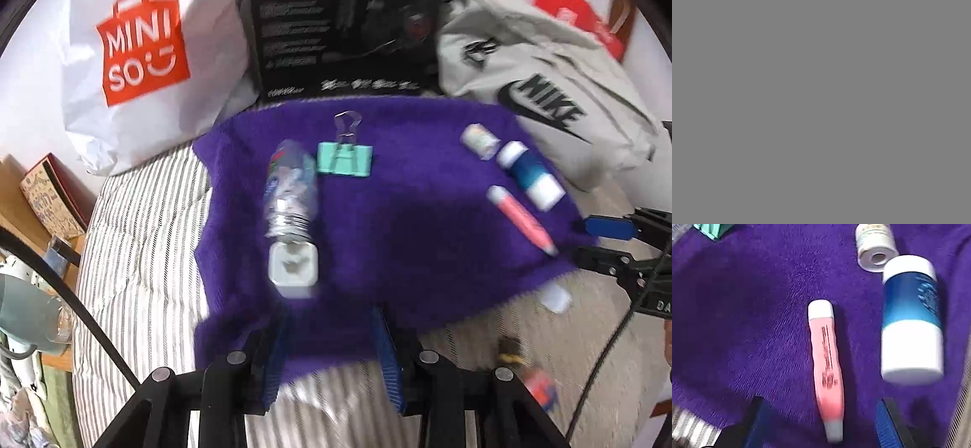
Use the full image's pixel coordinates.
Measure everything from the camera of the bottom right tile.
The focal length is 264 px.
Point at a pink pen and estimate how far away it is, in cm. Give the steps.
Location: (828, 371)
Endpoints: (813, 373), (841, 369)
Apparent span = √((841 - 813)² + (373 - 369)²) = 28 px
Physical span ≈ 1.6 cm
Depth = focal length · physical span / apparent span = 264 · 1.6 / 28 = 15.1 cm
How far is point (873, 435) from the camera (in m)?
0.145
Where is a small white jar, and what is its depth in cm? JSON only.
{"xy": [875, 242], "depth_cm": 17.1}
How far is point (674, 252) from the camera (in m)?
0.218
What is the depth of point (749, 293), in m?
0.191
